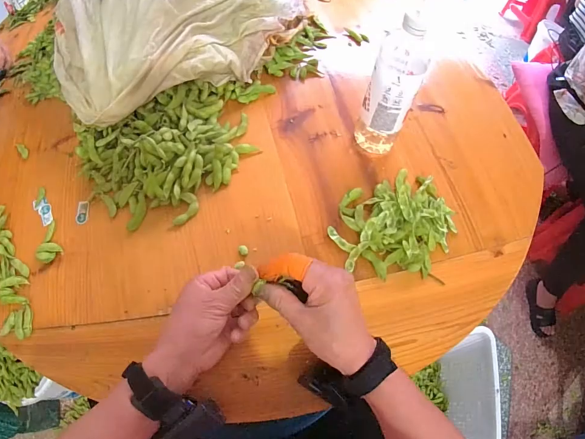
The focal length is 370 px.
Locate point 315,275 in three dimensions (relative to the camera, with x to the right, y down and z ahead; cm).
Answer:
(2.0, 4.9, 32.5)

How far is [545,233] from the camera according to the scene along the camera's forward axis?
116.6cm

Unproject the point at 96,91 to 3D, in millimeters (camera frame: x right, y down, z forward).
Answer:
(-260, -174, 431)

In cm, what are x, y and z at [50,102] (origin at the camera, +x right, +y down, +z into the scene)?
(-40.5, -20.2, 51.3)

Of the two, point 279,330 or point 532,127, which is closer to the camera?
point 279,330

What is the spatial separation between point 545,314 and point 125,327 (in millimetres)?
1448

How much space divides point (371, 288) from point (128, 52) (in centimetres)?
43.8

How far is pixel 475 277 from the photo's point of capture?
0.46 metres

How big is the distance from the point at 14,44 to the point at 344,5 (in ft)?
2.46

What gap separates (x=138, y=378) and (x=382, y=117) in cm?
40.5

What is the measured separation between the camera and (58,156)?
467mm

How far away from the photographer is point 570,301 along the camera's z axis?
113.6cm

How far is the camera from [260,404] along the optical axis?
0.38m

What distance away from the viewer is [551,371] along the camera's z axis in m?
1.15

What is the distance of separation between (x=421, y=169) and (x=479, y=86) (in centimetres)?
27.1

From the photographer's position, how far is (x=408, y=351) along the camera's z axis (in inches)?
16.35

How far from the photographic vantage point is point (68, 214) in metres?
0.43

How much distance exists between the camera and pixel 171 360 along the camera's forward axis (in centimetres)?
29.9

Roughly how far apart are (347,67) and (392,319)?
16.57 inches
